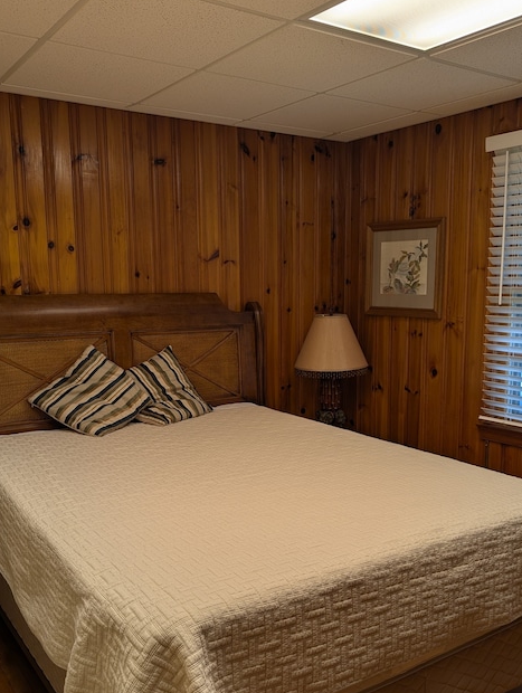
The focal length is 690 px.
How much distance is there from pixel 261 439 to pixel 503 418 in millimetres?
1370

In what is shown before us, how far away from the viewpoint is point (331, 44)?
2.68 metres

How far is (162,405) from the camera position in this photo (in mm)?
3602

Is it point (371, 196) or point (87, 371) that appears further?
point (371, 196)

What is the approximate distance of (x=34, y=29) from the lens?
100 inches

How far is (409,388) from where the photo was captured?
4223 millimetres

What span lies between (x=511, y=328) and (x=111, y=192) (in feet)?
7.32

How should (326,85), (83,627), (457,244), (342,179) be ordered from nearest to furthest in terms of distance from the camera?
(83,627)
(326,85)
(457,244)
(342,179)

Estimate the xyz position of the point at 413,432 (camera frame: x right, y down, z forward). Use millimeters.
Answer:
(942, 531, 4214)

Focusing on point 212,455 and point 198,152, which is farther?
point 198,152

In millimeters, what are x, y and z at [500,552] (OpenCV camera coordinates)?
(735, 633, 2058)

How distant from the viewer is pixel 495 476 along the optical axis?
2.53m

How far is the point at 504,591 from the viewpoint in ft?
6.78

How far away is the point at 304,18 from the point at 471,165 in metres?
1.65

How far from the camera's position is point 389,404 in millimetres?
4382

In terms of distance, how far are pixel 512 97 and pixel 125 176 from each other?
2.02 metres

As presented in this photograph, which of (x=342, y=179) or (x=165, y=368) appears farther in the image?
(x=342, y=179)

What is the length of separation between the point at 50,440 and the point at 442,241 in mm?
2371

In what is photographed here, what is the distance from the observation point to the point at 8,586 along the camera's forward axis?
103 inches

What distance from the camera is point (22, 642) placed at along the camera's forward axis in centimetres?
256

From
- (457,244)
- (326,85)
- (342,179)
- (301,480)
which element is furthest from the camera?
(342,179)

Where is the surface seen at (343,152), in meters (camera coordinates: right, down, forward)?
(0.54, -1.26, 4.59)

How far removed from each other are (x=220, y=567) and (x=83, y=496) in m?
0.80
